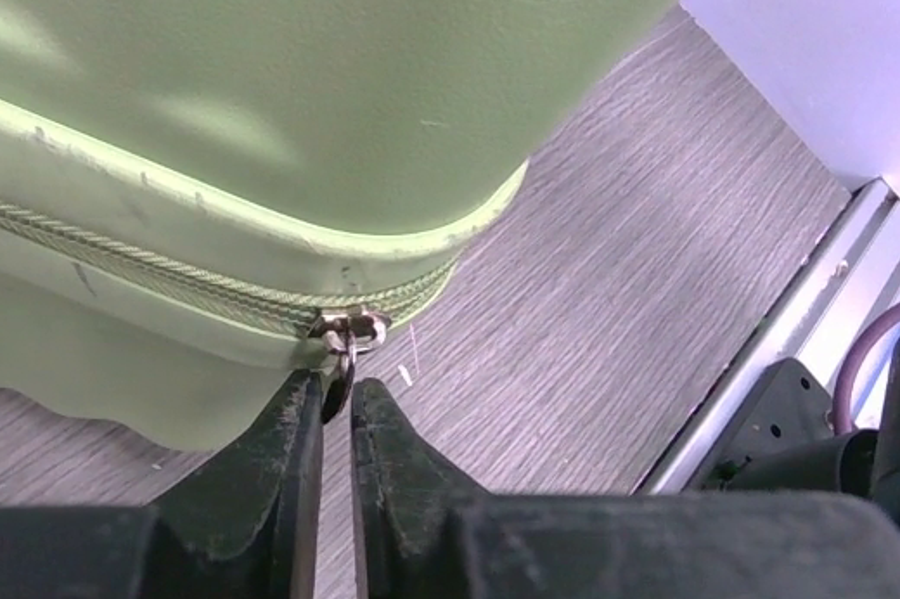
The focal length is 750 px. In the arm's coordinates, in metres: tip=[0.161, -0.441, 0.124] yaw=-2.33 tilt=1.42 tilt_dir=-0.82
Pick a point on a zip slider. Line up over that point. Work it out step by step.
Zip slider: pixel (353, 331)
Spot straight below the gripper: (333, 395)
Gap right in the image ≈ -0.006 m (measured in the arm's xy plane; from this camera angle, the point appears right of the landing spot)
Gap up in the image ≈ 0.001 m
Image right, in the arm's axes = (cos(yaw), sin(yaw)) = (cos(-2.33), sin(-2.33)) = (-0.688, -0.725)
Image up, in the arm's axes = (-sin(yaw), cos(yaw)) = (0.725, -0.688)
Move = gap right × image right + gap up × image up = -0.006 × (-0.688, -0.725) + 0.001 × (0.725, -0.688) = (0.005, 0.004) m
New position = tip + move = (0.161, -0.441) + (0.005, 0.004) = (0.166, -0.437) m
Length of the move = √(0.005² + 0.004²) = 0.006 m
Lined up before the move (within 0.02 m)? 0.006 < 0.02, so yes
